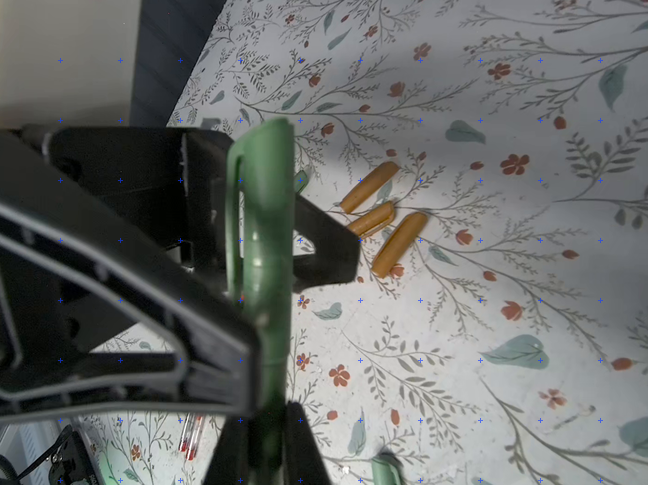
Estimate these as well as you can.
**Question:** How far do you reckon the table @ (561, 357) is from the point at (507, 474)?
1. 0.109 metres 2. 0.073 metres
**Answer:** 2

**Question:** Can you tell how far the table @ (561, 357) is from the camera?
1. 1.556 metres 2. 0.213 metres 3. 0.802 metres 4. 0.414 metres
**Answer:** 2

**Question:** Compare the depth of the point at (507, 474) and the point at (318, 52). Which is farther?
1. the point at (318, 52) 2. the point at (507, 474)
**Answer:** 1

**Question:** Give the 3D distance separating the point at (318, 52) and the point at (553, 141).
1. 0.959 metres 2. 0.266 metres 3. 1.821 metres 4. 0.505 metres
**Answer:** 2

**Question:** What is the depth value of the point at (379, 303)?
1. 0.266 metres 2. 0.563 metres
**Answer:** 1

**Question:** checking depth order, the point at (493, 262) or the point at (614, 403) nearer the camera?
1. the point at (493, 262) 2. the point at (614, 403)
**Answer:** 2

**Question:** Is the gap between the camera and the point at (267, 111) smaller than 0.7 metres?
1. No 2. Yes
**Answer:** 2

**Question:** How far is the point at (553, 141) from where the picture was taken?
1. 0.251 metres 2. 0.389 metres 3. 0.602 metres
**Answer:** 1

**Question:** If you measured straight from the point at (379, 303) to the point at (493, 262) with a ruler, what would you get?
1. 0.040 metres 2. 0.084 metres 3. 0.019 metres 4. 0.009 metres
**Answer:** 2

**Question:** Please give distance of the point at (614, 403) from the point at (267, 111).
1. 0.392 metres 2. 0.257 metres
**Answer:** 1

